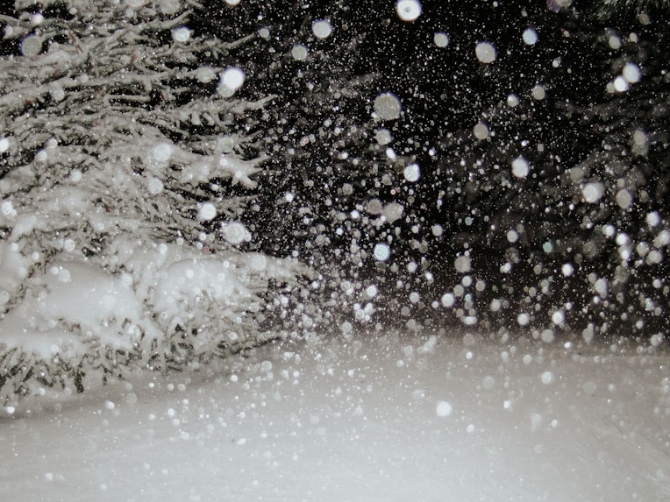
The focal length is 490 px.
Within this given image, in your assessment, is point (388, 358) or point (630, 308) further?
point (630, 308)

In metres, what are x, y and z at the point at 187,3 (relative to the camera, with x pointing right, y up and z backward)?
(-1.48, 2.46, -4.81)

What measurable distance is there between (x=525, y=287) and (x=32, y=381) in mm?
9254

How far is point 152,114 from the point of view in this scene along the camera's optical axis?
4.69 metres

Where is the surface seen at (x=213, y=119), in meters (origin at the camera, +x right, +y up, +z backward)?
(-1.25, 1.35, -4.96)

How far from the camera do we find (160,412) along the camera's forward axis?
3.85 meters

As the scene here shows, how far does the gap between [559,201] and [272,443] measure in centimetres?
737

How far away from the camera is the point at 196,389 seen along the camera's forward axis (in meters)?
4.39

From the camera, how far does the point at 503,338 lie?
21.2 feet

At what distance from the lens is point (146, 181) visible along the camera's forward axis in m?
4.61

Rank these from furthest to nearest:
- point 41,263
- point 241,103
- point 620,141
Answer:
1. point 620,141
2. point 241,103
3. point 41,263

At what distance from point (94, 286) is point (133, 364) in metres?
0.81

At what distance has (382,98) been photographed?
10637 millimetres

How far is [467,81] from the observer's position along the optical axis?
10068 millimetres

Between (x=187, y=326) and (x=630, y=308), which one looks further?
(x=630, y=308)

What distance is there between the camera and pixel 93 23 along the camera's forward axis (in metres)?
4.37

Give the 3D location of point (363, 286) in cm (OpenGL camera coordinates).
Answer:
(59, -76, -1069)

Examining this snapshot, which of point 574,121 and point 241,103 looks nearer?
point 241,103

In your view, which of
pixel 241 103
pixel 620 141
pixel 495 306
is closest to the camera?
pixel 241 103

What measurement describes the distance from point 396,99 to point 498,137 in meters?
2.50

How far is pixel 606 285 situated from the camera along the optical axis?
33.2 ft

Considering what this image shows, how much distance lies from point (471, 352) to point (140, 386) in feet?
11.8

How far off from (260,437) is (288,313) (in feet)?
17.4
